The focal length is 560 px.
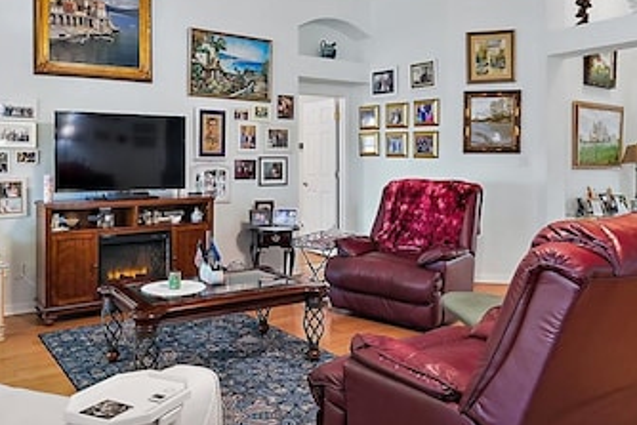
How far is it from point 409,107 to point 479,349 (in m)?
4.37

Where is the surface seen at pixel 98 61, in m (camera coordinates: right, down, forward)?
(-1.88, -1.28, 4.48)

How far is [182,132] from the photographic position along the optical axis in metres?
4.80

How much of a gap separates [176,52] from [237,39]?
2.23 ft

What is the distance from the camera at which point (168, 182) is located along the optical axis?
4743mm

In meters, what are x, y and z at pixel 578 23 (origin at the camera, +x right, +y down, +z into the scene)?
(2.44, -1.81, 5.46)

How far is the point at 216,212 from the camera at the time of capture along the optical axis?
210 inches

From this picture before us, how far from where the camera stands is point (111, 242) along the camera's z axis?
4.29 m

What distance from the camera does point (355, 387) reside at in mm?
2007

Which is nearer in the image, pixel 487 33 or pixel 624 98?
pixel 487 33

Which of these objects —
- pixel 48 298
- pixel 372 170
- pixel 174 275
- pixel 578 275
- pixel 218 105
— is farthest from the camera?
pixel 372 170

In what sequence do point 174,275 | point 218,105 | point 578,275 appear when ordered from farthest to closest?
point 218,105 → point 174,275 → point 578,275

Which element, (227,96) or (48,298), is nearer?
(48,298)

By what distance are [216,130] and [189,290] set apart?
2.50 metres

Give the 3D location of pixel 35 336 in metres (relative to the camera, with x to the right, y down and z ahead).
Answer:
(-1.95, 0.84, 3.72)

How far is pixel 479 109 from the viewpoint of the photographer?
5.67m

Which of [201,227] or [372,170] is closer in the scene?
[201,227]

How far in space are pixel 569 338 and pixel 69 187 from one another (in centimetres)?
375

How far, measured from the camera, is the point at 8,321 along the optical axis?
4041 mm

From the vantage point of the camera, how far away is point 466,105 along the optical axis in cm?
571

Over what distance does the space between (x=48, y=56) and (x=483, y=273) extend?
14.6 feet

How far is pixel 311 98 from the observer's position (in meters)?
7.03

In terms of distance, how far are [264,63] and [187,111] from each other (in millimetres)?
1009
